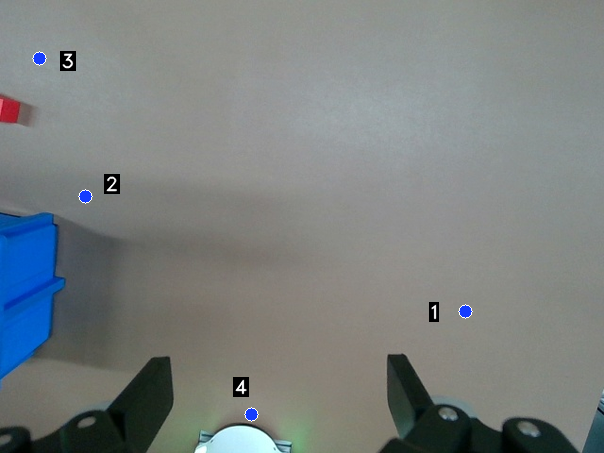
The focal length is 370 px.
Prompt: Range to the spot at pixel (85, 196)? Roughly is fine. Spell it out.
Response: Twenty-five inches

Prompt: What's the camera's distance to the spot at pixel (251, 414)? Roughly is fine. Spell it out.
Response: Twenty-nine inches

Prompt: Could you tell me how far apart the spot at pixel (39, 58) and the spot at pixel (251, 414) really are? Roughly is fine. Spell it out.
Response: Twenty-nine inches

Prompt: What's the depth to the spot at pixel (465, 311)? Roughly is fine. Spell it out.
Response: Twenty-seven inches

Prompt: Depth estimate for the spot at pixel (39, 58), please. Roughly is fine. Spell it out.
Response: Twenty-three inches

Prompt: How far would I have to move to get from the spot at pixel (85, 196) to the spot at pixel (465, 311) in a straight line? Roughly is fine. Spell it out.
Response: Twenty-eight inches

